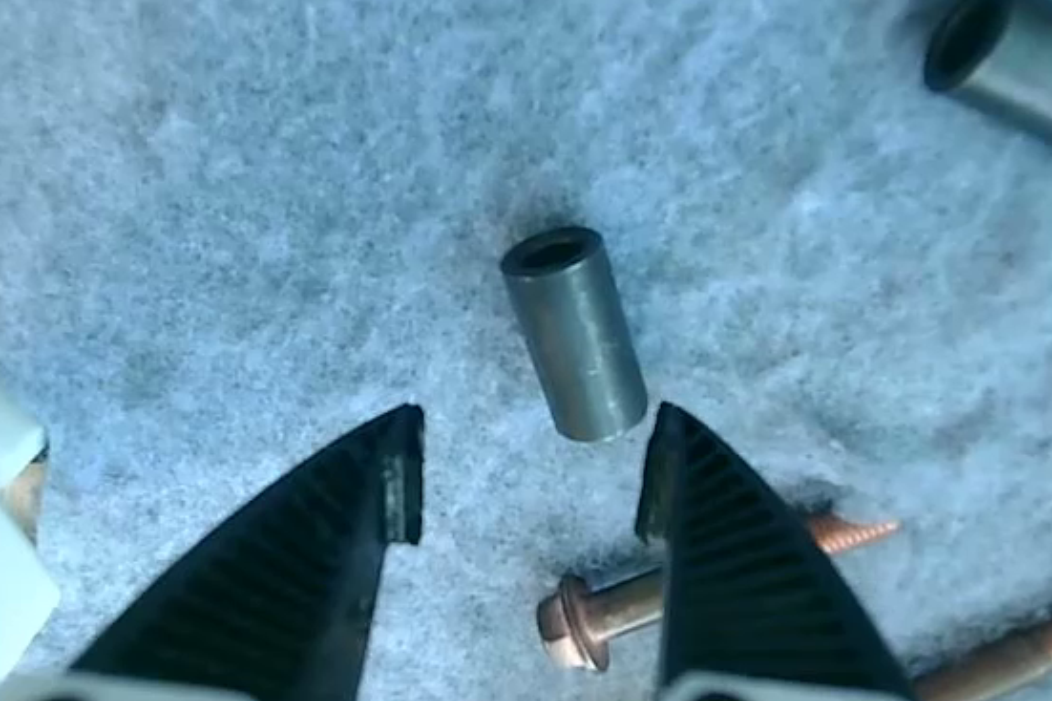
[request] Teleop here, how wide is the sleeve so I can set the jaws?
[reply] 17 mm
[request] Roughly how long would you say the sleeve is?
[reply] 38 mm
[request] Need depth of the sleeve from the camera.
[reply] 142 mm
